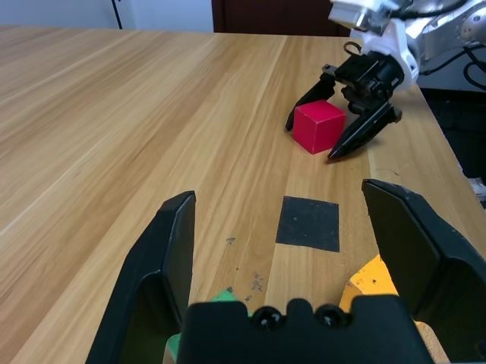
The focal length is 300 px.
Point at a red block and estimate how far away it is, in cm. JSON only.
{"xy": [320, 120], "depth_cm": 30.3}
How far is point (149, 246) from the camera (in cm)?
8.5
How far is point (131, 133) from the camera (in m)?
0.365
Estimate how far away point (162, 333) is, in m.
0.083
